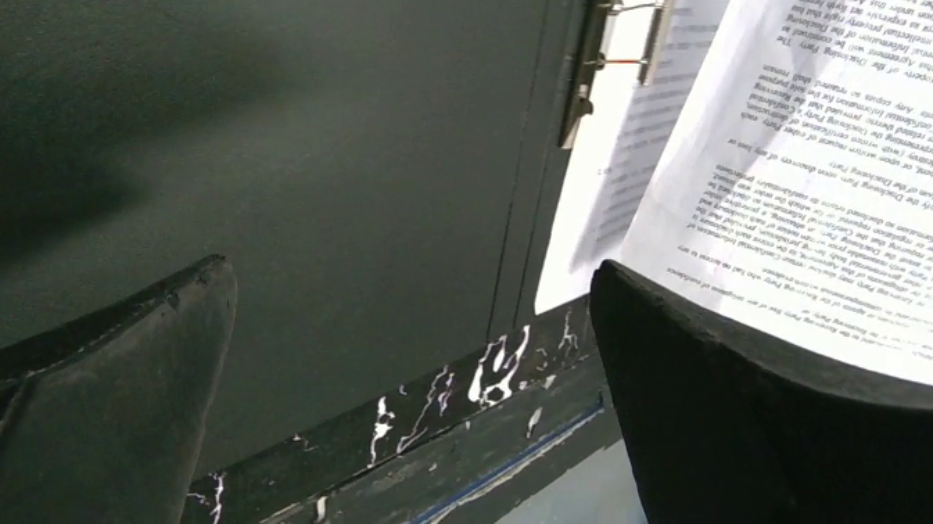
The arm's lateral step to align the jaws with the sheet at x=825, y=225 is 18 centimetres to the right.
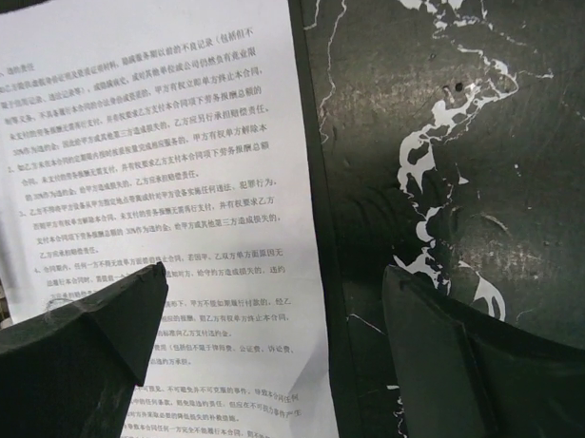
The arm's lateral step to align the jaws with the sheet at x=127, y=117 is 8 centimetres to the left.
